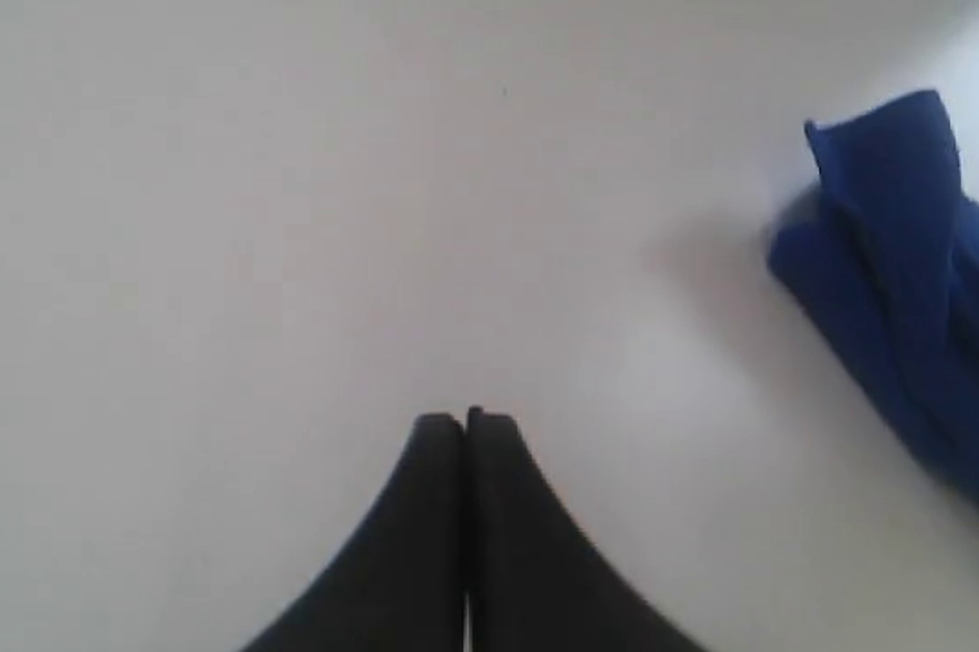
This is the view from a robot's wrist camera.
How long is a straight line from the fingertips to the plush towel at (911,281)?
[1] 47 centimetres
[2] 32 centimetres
2

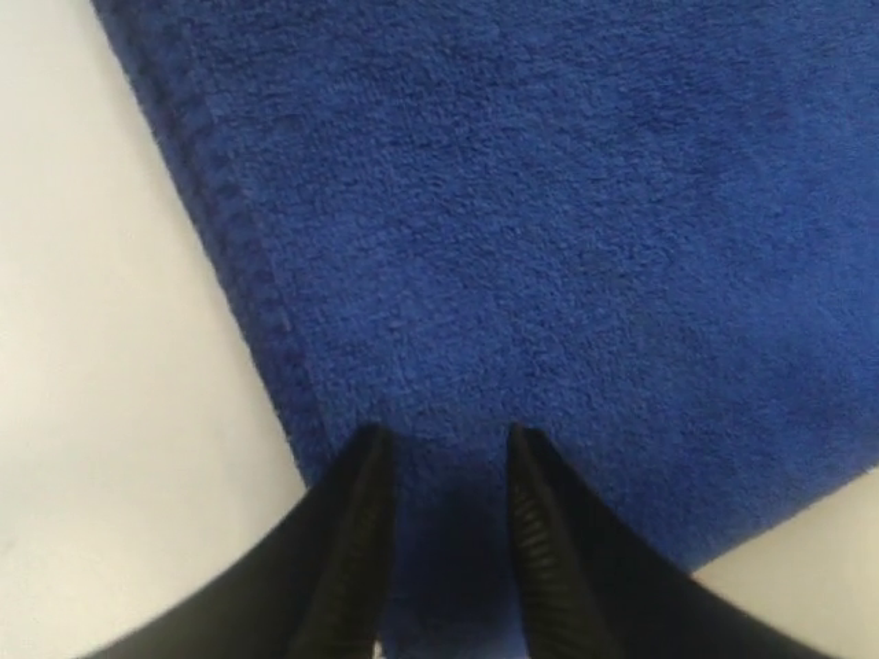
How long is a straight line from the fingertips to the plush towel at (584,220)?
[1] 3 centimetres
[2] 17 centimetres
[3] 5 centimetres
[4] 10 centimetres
3

